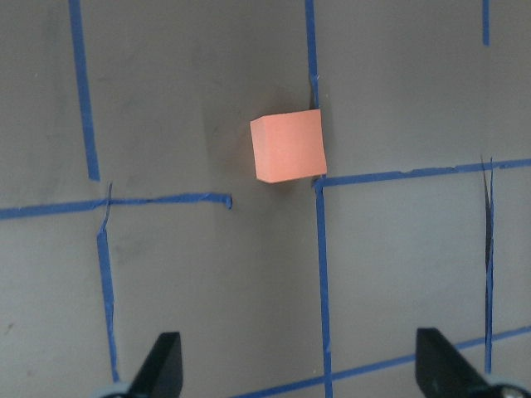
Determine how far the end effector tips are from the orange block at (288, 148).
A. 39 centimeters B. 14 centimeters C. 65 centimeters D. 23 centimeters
D.
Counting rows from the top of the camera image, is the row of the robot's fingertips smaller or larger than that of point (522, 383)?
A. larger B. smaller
B.
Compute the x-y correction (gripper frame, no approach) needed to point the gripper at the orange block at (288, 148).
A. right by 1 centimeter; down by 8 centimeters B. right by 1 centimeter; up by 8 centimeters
B.
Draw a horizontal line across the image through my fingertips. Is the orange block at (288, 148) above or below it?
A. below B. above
B.
